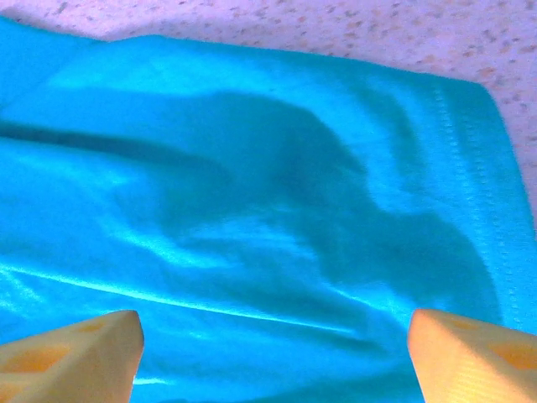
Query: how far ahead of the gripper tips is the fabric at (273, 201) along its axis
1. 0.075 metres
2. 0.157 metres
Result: 1.
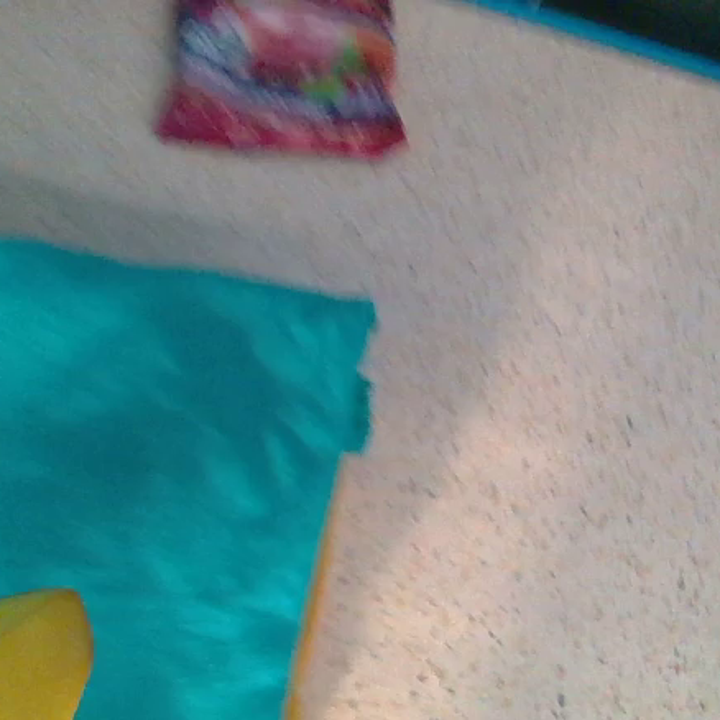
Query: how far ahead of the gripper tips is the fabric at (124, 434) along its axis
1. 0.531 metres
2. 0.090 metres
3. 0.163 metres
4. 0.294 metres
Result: 2.
